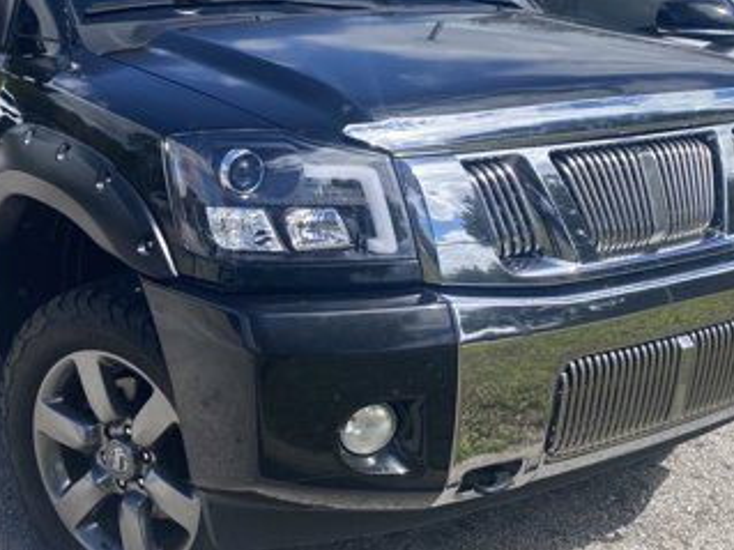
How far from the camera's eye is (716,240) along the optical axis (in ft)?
10.4

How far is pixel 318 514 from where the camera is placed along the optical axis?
9.02 feet

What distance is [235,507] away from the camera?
8.96ft

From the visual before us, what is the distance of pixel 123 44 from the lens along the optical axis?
3.26 meters

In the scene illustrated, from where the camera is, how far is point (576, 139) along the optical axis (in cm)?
289

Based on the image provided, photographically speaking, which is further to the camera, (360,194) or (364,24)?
(364,24)

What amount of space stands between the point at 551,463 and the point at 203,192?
998 mm

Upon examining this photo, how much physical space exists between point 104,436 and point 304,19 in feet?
4.22

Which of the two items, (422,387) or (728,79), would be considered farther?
(728,79)

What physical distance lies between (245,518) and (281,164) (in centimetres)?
78

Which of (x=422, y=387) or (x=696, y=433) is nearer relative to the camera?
(x=422, y=387)

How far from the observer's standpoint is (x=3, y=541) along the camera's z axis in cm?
359

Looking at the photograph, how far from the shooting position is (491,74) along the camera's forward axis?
117 inches

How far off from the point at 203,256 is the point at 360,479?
58cm

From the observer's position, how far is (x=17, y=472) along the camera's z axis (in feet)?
11.1

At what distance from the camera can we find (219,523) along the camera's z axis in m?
2.76

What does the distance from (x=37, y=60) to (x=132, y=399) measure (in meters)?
1.00

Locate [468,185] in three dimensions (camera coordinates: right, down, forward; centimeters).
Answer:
(22, -20, 273)

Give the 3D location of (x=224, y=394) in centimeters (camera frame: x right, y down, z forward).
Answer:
(-30, 25, 262)

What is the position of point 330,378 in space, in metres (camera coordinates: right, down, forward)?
(-0.08, 0.21, 2.57)

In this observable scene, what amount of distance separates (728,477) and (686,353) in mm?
1341
